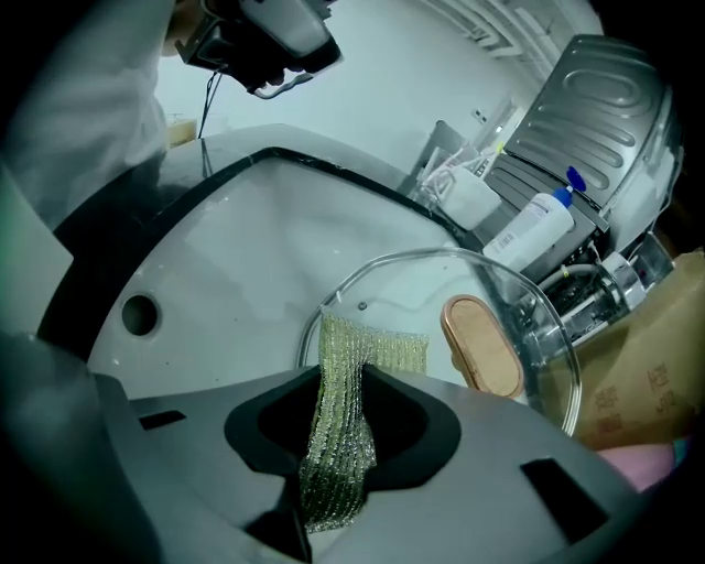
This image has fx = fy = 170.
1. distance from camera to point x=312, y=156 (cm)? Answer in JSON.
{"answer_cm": 18.4}
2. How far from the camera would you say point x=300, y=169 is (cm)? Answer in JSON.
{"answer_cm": 19.1}
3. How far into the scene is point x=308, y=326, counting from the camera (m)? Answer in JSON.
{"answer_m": 0.189}
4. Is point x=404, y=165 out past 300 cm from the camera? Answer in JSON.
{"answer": false}
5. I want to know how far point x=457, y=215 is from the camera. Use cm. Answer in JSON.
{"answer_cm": 26.5}
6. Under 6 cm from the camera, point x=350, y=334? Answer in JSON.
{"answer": false}
